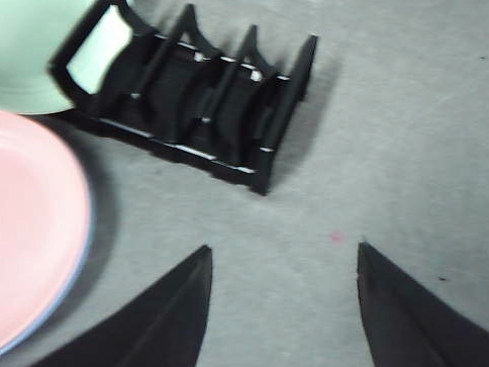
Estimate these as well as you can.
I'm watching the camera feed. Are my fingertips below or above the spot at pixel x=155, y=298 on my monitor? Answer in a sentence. In the picture, the fingertips are above the spot at pixel x=155, y=298.
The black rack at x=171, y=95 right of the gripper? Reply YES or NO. NO
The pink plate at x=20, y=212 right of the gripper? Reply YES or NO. NO
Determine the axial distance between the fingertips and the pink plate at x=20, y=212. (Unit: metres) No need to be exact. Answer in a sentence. The remaining forward travel before the fingers are even with the pink plate at x=20, y=212 is 0.21 m.
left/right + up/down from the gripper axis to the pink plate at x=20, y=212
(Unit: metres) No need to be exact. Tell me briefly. Move 0.21 m to the left and 0.10 m down.
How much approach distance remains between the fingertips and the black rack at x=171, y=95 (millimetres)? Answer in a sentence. The approach depth from the fingertips to the black rack at x=171, y=95 is about 291 mm.
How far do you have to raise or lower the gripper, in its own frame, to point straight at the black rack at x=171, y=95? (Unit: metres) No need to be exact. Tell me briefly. Move the gripper 0.03 m down.
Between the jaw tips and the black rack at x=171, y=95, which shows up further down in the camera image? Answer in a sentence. In the camera image, the jaw tips appear further down.
